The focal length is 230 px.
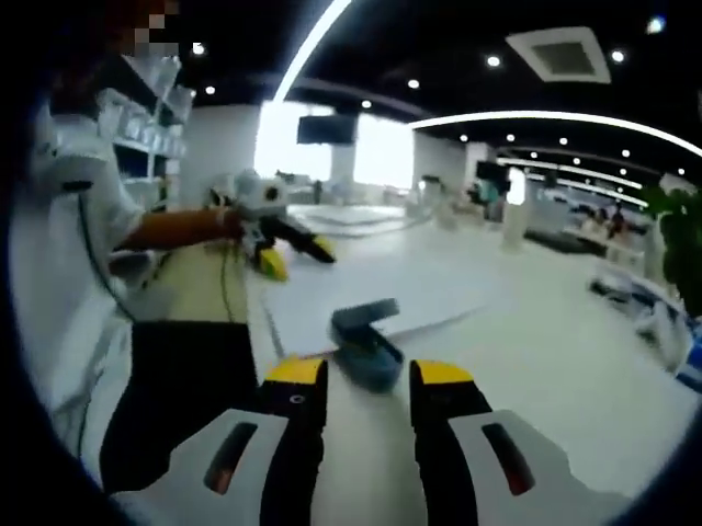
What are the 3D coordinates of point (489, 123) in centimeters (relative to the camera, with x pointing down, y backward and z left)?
(-303.1, -415.0, -285.6)

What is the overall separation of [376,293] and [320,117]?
2.455m

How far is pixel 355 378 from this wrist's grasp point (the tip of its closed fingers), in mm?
33

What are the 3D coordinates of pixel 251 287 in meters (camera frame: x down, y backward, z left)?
(0.037, -0.249, 0.132)

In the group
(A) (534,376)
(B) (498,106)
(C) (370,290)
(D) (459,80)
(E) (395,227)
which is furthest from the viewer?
(B) (498,106)

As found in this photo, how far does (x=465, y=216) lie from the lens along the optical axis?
100.6cm

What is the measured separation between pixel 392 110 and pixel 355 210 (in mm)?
4836

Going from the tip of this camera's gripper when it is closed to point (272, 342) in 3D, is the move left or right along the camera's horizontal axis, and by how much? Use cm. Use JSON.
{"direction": "left", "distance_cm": 8.4}

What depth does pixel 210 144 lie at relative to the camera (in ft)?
10.716

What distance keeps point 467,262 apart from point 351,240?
0.791 ft

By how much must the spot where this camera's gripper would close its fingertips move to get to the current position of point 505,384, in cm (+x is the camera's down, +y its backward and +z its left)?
(3.9, -0.2, -9.2)

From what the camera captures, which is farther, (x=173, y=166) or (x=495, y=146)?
(x=495, y=146)

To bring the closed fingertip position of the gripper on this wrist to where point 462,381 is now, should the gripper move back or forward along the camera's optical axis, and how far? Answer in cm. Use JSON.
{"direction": "back", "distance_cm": 4.5}

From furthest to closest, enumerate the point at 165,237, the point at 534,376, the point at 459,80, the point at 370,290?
1. the point at 459,80
2. the point at 165,237
3. the point at 370,290
4. the point at 534,376

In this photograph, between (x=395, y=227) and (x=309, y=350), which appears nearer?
(x=309, y=350)

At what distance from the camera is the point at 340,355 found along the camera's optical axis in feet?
0.510

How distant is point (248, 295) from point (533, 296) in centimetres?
37.9

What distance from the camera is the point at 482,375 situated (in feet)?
0.465

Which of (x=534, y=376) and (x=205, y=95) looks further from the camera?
(x=205, y=95)

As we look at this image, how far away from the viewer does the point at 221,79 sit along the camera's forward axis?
2.568 m

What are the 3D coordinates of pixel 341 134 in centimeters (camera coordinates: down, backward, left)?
(-126.1, -218.4, 23.8)

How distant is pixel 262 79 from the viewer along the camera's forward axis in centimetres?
282.2

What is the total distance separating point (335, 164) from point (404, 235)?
4.437 metres

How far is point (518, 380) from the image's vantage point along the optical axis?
0.131 m

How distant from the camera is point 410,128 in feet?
16.559

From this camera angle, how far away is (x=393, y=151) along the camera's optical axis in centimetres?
503.1

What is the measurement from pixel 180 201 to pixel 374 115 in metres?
4.413
